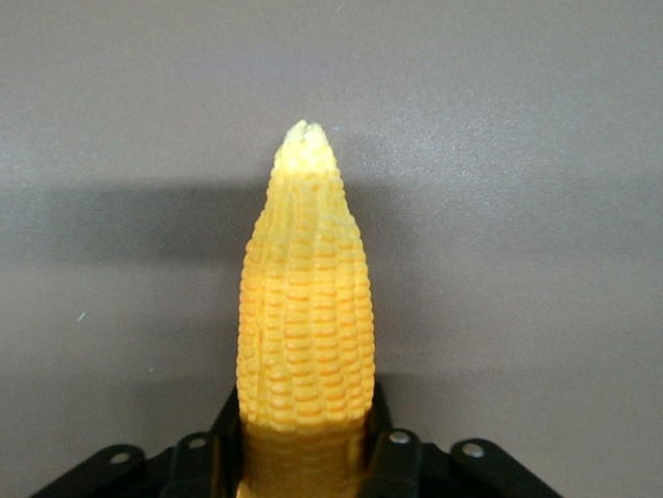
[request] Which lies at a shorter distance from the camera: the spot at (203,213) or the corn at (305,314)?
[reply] The corn at (305,314).
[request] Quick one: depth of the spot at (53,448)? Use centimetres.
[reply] Approximately 16.3 cm.
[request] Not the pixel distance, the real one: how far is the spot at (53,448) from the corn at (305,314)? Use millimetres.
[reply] Approximately 127 mm.
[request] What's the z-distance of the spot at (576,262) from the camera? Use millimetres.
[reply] Approximately 147 mm.
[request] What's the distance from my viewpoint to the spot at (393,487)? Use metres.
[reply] Approximately 0.087 m.
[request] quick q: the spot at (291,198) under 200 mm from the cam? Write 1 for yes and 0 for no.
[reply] 1
